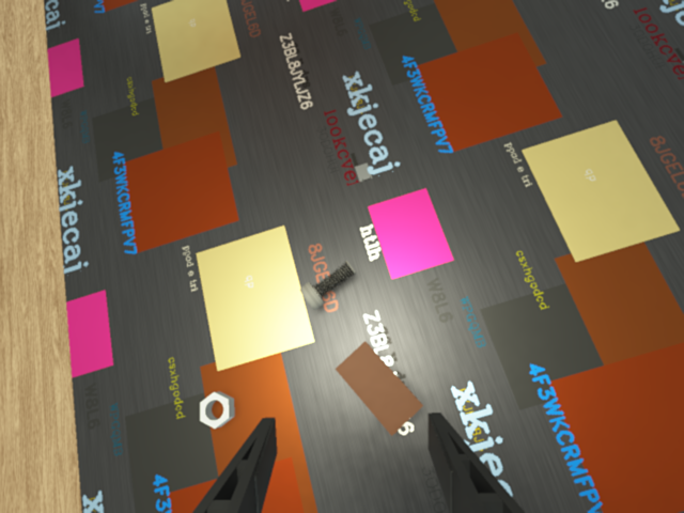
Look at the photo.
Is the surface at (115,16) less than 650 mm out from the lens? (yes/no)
yes
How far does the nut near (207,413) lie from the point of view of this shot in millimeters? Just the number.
269
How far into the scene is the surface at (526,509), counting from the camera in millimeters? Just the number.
237
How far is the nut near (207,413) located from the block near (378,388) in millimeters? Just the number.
117
